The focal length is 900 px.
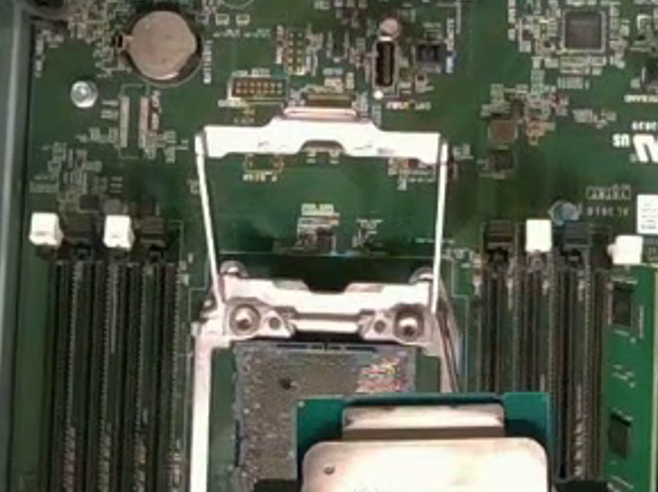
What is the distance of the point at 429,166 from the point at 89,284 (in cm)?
10.3

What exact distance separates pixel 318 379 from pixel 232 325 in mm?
29

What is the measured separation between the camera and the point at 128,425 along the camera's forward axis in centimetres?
26.3

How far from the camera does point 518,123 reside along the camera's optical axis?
0.841 ft

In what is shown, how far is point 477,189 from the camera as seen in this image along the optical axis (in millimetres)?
258

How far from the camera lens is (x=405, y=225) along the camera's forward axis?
0.260 m

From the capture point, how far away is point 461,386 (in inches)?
10.19

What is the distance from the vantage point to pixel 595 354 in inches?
9.86

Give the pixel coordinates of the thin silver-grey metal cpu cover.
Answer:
(321,137)

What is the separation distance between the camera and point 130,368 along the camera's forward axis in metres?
0.262

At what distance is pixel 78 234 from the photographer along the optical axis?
25.5cm

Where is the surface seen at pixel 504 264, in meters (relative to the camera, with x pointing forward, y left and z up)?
(0.253, -0.050, -0.005)

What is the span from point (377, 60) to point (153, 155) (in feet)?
0.235

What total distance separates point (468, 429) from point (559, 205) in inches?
4.36

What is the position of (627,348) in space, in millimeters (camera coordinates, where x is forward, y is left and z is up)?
(235, -78, -27)
